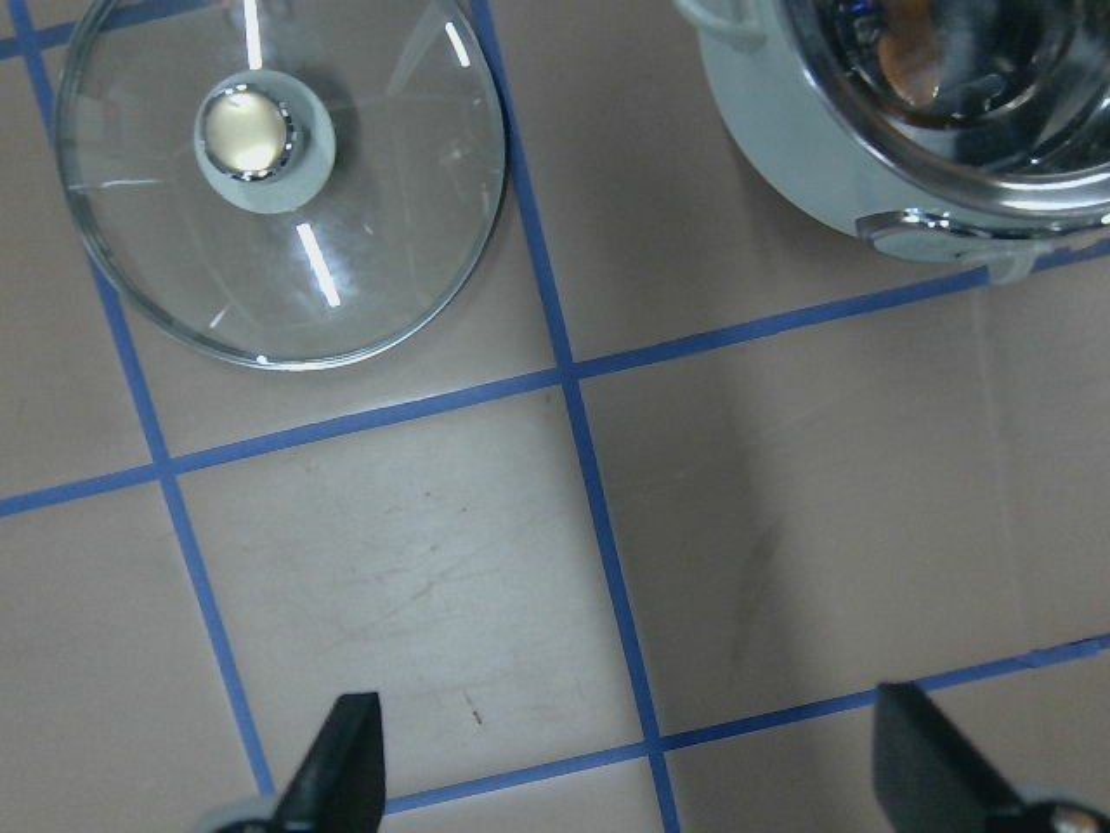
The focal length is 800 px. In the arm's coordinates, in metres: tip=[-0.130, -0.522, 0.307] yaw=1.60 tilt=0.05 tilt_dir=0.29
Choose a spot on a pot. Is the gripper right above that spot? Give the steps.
Pot: pixel (833, 158)
Spot straight below the gripper: (575, 438)
Offset right in the image ≈ 0.108 m
Offset up in the image ≈ 0.138 m
Image right, in the arm's axes = (cos(yaw), sin(yaw)) = (cos(1.60), sin(1.60)) = (-0.029, 1.000)
Image up, in the arm's axes = (-sin(yaw), cos(yaw)) = (-1.000, -0.029)
Move = offset right × image right + offset up × image up = 0.108 × (-0.029, 1.000) + 0.138 × (-1.000, -0.029) = (-0.141, 0.104) m
New position = tip + move = (-0.130, -0.522) + (-0.141, 0.104) = (-0.271, -0.418) m
Distance to move = √((-0.141)² + 0.104²) = 0.175 m
Lined up (within 0.02 m)? 0.175 ≥ 0.02, so no
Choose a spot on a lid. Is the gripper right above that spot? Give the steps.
Lid: pixel (276, 172)
Spot straight below the gripper: (575, 438)
Offset right in the image ≈ -0.143 m
Offset up in the image ≈ 0.141 m
Image right, in the arm's axes = (cos(yaw), sin(yaw)) = (cos(1.60), sin(1.60)) = (-0.029, 1.000)
Image up, in the arm's axes = (-sin(yaw), cos(yaw)) = (-1.000, -0.029)
Move = offset right × image right + offset up × image up = -0.143 × (-0.029, 1.000) + 0.141 × (-1.000, -0.029) = (-0.137, -0.147) m
New position = tip + move = (-0.130, -0.522) + (-0.137, -0.147) = (-0.267, -0.669) m
Distance to move = √((-0.137)² + (-0.147)²) = 0.201 m
Lined up (within 0.02 m)? 0.201 ≥ 0.02, so no
